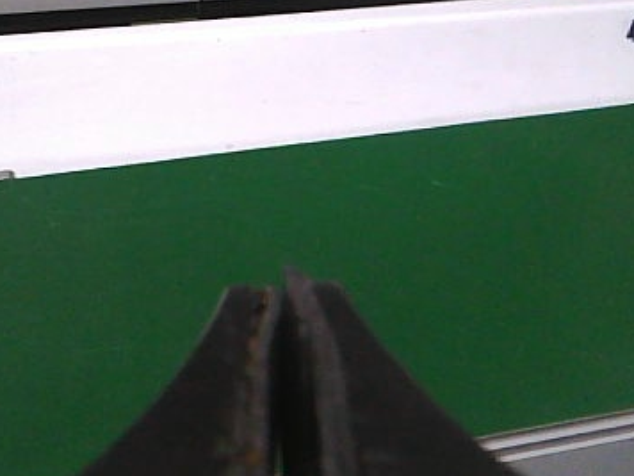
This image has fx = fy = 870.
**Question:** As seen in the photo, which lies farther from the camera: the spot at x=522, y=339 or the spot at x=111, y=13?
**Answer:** the spot at x=111, y=13

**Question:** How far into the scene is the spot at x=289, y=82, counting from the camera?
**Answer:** 0.523 m

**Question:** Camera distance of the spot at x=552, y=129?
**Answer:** 0.416 m

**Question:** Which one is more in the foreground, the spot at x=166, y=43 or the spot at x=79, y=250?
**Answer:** the spot at x=79, y=250

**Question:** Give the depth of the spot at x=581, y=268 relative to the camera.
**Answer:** 0.365 m

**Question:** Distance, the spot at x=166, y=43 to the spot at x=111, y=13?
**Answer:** 0.045 m

